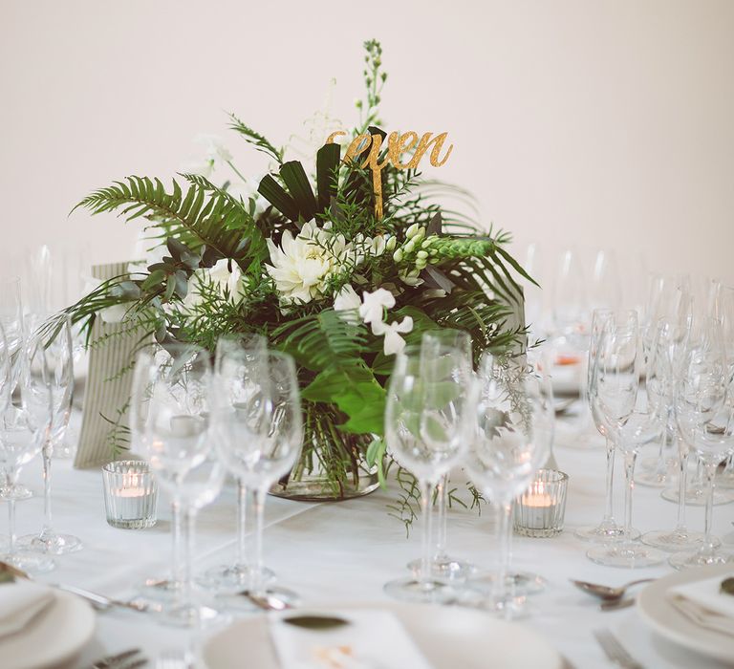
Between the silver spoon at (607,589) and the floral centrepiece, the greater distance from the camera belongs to the floral centrepiece.
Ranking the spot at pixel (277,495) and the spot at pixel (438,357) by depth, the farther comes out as the spot at pixel (277,495).
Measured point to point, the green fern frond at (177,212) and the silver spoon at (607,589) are 0.61 metres apart.
